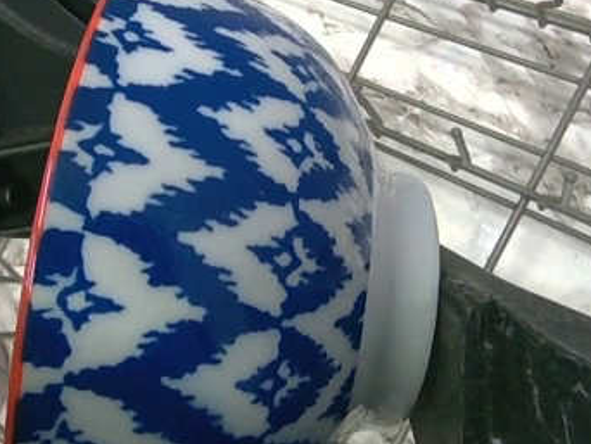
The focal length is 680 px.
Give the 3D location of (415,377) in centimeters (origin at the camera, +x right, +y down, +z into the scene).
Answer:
(1.9, 2.5, 11.5)

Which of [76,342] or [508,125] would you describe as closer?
[76,342]

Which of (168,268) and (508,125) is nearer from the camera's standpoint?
(168,268)

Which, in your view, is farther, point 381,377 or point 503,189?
point 503,189

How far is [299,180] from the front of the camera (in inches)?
3.53

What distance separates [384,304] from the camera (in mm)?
107

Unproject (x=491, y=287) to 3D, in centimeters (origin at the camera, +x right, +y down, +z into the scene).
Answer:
(3.0, 1.0, 11.2)

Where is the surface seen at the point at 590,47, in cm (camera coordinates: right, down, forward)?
(15.6, -9.4, 37.7)

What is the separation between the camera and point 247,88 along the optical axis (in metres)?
0.091

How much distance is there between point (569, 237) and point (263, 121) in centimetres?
31.4

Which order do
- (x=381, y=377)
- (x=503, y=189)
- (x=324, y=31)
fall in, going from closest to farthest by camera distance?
(x=381, y=377)
(x=503, y=189)
(x=324, y=31)

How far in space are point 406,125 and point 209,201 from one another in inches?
13.13

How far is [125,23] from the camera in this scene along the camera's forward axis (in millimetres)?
88

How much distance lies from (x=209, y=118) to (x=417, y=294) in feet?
0.153

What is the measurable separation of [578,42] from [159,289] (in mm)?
359

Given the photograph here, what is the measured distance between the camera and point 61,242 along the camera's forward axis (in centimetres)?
7.5

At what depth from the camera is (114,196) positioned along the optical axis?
0.256ft

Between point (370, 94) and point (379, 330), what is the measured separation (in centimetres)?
32.1

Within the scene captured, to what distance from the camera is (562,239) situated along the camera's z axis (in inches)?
14.56

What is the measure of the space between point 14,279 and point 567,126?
36.8cm

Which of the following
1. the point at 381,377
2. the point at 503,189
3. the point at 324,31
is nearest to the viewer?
the point at 381,377

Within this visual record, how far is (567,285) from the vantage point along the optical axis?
0.366 metres

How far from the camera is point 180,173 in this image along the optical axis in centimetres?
8.1
